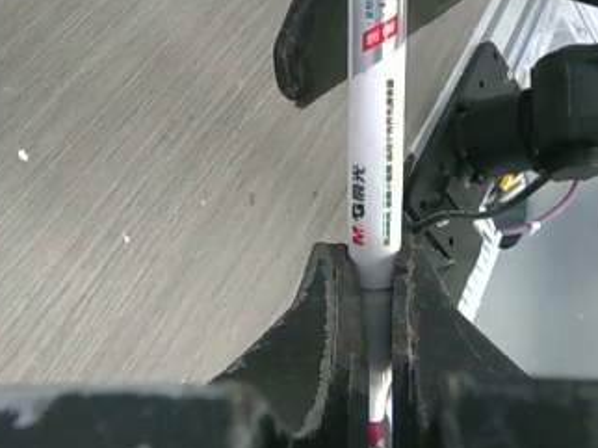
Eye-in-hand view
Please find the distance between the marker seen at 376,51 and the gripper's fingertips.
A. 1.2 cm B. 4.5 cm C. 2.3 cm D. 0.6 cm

B

